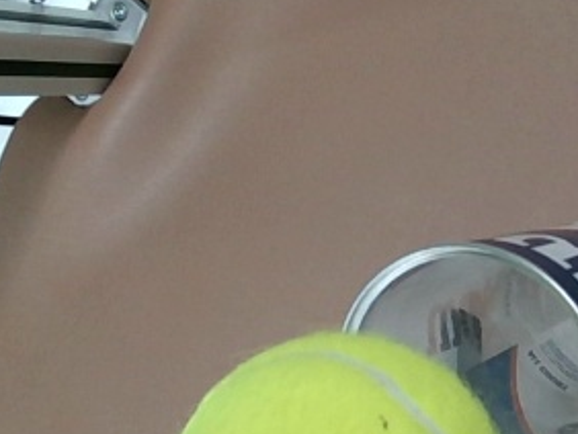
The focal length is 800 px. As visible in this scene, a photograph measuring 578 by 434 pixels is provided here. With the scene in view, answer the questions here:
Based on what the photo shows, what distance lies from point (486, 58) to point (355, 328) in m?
0.22

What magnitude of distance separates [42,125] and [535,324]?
0.40 meters

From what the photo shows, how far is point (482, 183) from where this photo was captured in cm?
40.0

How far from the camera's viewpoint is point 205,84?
0.47 m

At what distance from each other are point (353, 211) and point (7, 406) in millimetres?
321

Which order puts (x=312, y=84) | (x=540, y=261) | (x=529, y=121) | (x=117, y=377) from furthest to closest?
(x=117, y=377) > (x=312, y=84) > (x=529, y=121) > (x=540, y=261)

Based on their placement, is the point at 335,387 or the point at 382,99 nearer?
the point at 335,387

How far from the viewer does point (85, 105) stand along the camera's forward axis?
0.52 meters

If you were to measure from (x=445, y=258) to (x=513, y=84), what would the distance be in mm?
199

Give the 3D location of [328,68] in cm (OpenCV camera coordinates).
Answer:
(2.3, -8.1, 43.6)

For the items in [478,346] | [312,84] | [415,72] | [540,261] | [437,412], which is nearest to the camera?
[437,412]

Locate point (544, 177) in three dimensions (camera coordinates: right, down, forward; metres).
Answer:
(0.127, -0.020, 0.384)

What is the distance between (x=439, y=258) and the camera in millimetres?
217

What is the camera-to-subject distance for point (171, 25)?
0.48 meters

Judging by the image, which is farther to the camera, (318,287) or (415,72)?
(318,287)

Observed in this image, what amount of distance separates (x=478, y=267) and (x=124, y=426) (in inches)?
15.15

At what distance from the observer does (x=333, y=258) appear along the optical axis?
44.9 centimetres

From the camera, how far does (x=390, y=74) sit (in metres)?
0.42

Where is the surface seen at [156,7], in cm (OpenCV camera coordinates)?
(-7.7, -12.5, 48.6)

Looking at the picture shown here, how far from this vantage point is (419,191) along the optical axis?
41.8 cm

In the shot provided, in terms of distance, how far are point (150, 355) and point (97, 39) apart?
200 millimetres

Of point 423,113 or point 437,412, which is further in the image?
point 423,113

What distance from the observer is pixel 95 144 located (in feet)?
1.70
